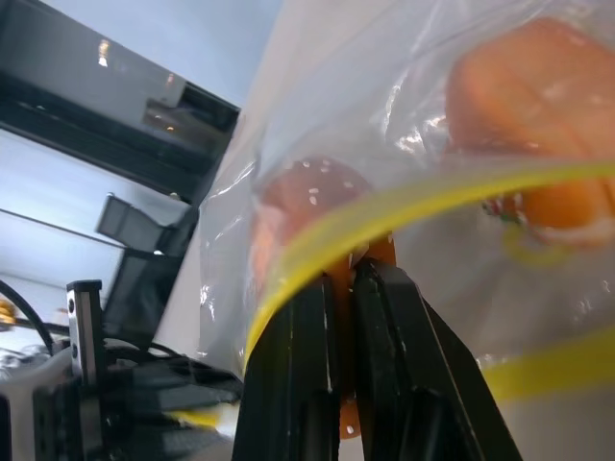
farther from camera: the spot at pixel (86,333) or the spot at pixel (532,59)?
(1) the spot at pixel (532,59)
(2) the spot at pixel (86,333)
(2) the spot at pixel (86,333)
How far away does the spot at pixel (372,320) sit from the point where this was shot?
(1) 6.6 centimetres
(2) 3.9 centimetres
(1) 6.6 centimetres
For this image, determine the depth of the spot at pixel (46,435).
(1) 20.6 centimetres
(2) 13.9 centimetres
(2) 13.9 centimetres
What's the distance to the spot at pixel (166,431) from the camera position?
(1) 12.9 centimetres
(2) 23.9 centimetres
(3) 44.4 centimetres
(1) 12.9 centimetres
